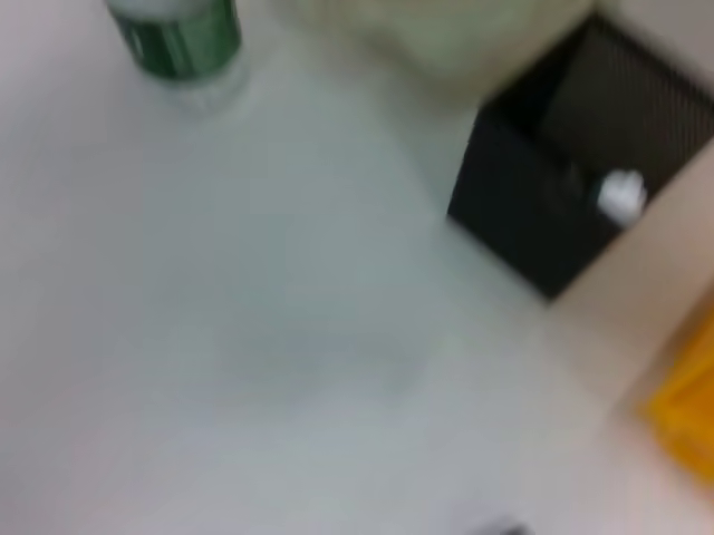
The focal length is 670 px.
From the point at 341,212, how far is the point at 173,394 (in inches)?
5.00

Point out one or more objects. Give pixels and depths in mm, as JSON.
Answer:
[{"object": "pen holder", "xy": [557, 190], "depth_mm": 260}, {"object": "bottle", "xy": [179, 39], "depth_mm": 311}, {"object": "trash can", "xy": [524, 201], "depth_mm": 281}]

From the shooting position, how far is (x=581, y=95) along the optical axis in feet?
1.00

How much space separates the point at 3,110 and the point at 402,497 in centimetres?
30.2

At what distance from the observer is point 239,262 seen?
0.35 meters

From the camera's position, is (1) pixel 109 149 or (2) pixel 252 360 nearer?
(2) pixel 252 360

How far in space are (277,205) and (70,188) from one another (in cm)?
11.1

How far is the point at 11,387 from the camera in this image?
327 mm

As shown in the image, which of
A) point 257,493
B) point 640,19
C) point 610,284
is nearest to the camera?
point 257,493

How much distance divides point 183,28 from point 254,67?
0.313 ft

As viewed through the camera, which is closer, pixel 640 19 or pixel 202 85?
pixel 202 85

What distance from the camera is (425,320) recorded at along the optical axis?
0.34 m

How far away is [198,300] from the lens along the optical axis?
345 mm

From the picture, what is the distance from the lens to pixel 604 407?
32.9 cm

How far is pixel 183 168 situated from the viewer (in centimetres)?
37.3

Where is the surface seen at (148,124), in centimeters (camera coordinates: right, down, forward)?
(-12.1, -8.2, 38.2)

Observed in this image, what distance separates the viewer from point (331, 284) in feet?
1.15

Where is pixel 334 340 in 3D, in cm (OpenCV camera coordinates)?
(-1.5, 3.6, 33.8)
